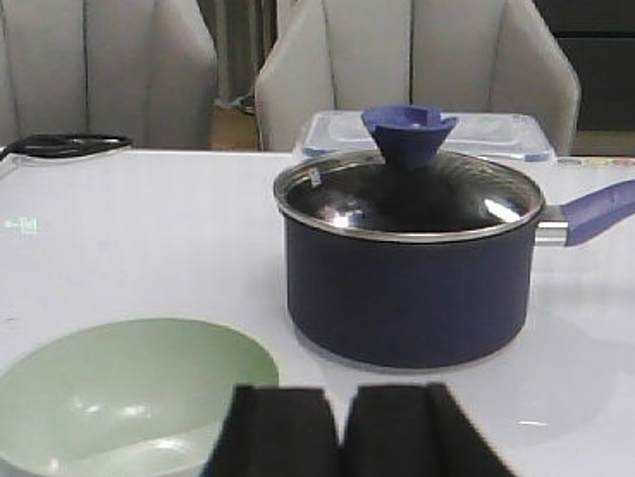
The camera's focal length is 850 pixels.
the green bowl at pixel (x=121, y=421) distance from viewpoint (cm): 45
